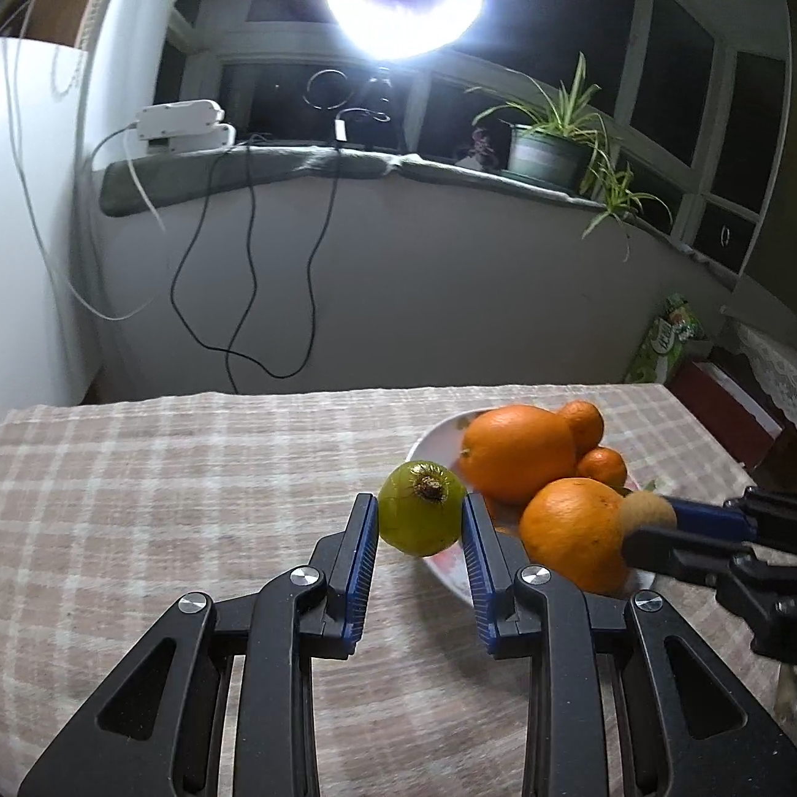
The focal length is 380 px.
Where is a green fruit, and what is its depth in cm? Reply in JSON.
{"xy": [422, 496], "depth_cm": 11.6}
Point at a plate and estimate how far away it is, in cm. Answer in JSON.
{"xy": [439, 446], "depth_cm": 25.2}
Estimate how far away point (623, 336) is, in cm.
82.9
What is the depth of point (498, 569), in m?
0.082
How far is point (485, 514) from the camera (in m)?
0.106
